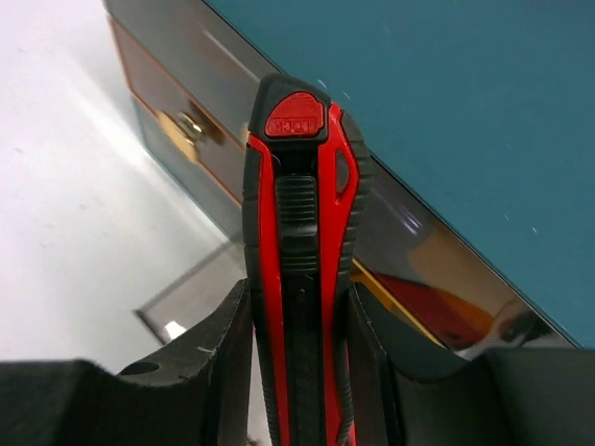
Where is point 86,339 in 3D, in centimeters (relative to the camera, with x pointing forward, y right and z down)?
(32.4, -16.7, 9.2)

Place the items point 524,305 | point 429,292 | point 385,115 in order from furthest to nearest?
point 429,292
point 385,115
point 524,305

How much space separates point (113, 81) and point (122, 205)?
0.146 m

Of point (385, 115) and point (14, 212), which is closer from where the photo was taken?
point (385, 115)

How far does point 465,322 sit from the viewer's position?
0.624 feet

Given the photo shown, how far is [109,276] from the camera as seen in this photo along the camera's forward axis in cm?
34.7

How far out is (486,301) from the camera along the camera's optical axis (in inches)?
6.63

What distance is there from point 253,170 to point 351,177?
3.0cm

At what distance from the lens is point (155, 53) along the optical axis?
0.253 m

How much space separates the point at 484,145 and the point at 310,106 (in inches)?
3.74

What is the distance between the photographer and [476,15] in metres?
0.213

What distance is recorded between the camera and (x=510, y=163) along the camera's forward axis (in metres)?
0.176

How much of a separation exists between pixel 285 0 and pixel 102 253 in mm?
264

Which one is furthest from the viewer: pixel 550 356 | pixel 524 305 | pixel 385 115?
pixel 385 115

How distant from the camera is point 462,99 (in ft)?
0.611

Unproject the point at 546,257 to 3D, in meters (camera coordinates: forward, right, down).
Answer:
(0.159, 0.099, 0.014)

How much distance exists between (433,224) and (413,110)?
0.051 m

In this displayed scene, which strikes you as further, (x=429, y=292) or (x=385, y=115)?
(x=429, y=292)

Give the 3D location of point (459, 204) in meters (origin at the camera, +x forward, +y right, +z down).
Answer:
(0.162, 0.064, -0.007)

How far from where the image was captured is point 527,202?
168 millimetres

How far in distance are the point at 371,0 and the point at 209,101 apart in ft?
0.338

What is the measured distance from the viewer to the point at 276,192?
12.5cm

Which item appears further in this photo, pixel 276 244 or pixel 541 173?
pixel 541 173
